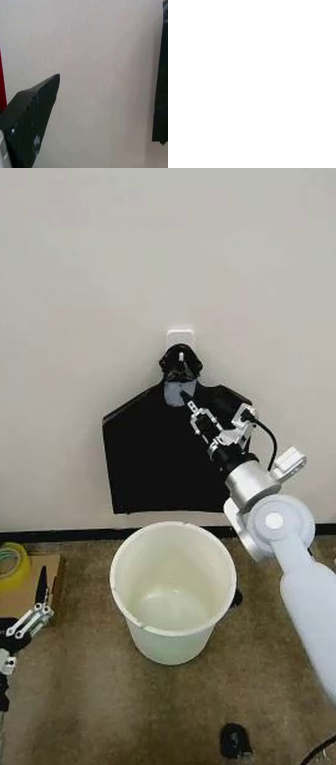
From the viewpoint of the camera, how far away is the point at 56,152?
56.2 cm

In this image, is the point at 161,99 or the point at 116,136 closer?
the point at 161,99

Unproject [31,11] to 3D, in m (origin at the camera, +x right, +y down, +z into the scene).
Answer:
(-0.143, -0.151, 0.465)

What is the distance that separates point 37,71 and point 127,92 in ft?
0.915

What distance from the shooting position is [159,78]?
1.271 feet

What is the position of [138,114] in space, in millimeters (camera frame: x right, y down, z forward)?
(175, 74, 492)

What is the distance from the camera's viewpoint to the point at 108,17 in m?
0.437

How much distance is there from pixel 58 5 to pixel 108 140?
346 mm

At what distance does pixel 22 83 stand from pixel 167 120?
1.430ft

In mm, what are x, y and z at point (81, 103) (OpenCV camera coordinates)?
(-6, 45, 508)

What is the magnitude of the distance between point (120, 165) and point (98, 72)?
0.259 metres

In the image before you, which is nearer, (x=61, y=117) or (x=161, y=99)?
(x=161, y=99)

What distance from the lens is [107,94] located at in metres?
0.489

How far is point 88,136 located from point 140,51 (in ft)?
0.867

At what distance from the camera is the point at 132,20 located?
429mm

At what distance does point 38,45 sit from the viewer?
0.484 m

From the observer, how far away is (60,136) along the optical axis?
21.48 inches

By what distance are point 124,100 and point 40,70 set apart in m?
0.265

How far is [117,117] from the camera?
50.2cm

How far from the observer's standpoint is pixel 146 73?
0.458 meters
